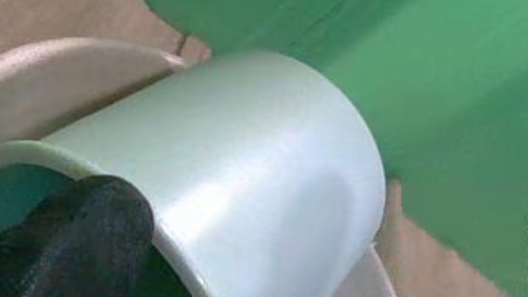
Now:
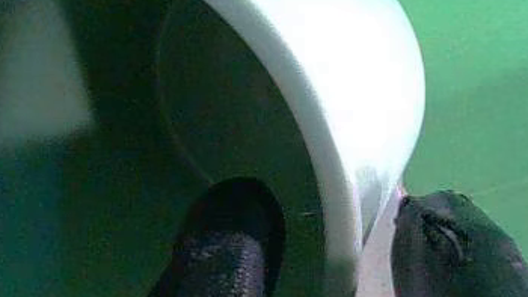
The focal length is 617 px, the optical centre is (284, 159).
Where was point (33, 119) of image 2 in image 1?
hidden
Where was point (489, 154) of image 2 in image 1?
[476, 175]
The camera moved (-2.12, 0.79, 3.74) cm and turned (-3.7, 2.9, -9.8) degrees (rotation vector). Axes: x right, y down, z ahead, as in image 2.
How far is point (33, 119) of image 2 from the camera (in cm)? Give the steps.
In image 1: hidden, so can't triangulate
Depth ≈ 13.1 cm
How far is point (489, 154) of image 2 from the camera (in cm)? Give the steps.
In image 1: (476, 175)
Lens distortion: small
With the camera's turn undone = (476, 175) rotated by (3.7, -2.9, 9.8) degrees = (440, 165)
Shift in x = 440 − 489 = -49 px
Pixels from centre = 440 − 284 = 156 px
Depth = (focal length × move right − pixels from centre × move ahead) / shift = (617 × (-2.12) − 156 × 3.74) / (-49) = (-1308.04 − 583.44) / (-49) = -1891.48 / (-49) = 38.6 cm
